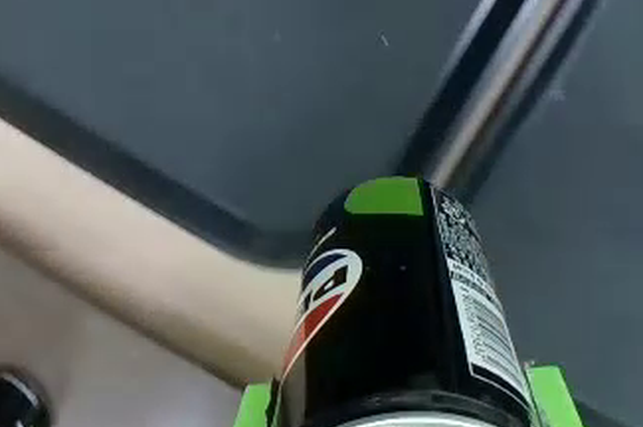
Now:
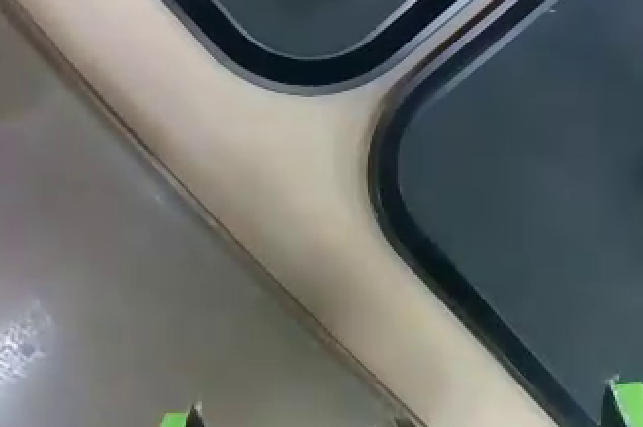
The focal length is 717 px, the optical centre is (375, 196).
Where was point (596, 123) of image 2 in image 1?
[641, 193]
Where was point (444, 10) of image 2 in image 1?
[443, 135]
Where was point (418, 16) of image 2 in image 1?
[418, 150]
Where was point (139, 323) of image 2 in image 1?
out of view
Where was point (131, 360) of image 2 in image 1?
out of view
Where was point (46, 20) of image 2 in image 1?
[61, 258]
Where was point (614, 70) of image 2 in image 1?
out of view
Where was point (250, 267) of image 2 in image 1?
out of view
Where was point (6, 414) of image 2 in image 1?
out of view
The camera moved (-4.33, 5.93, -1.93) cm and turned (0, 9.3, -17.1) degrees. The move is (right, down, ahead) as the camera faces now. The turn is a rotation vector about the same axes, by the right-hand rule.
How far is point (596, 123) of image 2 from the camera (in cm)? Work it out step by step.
Match in image 1: (641, 193)
Lens distortion: too large to triangulate
Estimated depth ≈ 32.7 cm
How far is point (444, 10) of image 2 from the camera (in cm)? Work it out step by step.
Match in image 1: (443, 135)
Lens distortion: small
With the camera's turn undone = (443, 135) rotated by (0, -9.3, 17.1) degrees = (343, 141)
Disparity in y = 141 - 10 = 131 px
Pixels from centre = 141 - 196 = -55 px
Depth = (focal length × move down - pixels from centre × move ahead) / disparity = (717 × 5.93 - (-55) × (-1.93)) / 131 = (4251.81 - 106.15) / 131 = 4145.66 / 131 = 31.6 cm
